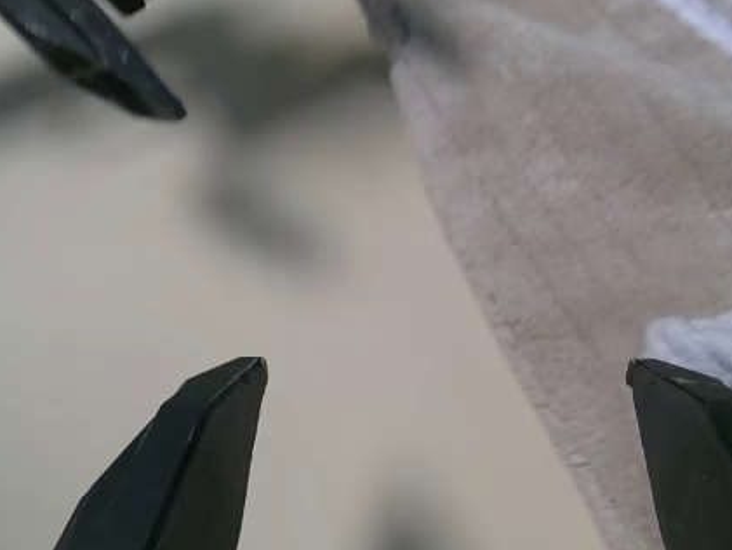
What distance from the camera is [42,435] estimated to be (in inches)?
7.52

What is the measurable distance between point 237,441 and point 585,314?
0.104m

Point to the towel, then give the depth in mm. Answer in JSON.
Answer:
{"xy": [645, 173], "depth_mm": 193}

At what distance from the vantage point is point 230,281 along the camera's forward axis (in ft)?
0.701

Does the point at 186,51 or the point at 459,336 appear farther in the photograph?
the point at 186,51

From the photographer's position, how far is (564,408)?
6.36 inches

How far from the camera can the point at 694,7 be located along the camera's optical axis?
0.242 meters

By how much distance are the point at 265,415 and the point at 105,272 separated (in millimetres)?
87

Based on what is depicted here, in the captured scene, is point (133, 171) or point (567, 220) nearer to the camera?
point (567, 220)

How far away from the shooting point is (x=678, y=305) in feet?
0.543

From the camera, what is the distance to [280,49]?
0.294 metres

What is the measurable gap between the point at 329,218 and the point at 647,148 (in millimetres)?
97

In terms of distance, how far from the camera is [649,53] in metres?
0.226

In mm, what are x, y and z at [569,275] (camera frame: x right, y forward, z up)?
(54, 182, 0)

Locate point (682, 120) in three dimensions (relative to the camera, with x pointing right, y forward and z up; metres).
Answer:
(0.093, 0.202, 0.045)

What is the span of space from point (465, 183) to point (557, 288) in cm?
5.1

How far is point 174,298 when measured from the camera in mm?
214

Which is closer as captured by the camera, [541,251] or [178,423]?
[178,423]
